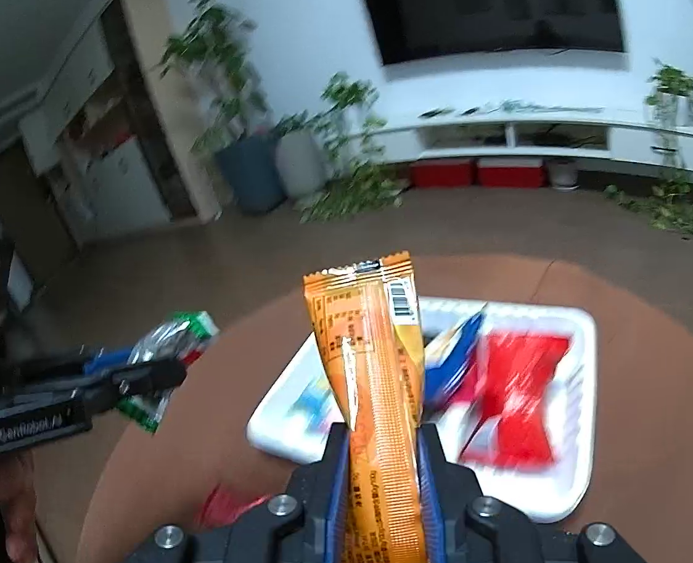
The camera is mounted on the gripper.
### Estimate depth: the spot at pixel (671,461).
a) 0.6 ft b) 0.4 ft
a

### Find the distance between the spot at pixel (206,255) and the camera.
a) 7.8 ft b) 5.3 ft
a

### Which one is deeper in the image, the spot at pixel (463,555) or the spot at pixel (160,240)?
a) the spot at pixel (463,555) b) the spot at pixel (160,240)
b

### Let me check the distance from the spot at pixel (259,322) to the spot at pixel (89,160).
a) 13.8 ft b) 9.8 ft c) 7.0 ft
a

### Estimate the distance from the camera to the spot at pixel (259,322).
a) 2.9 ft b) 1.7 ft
b

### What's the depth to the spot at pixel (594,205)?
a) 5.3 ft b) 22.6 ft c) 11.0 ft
a

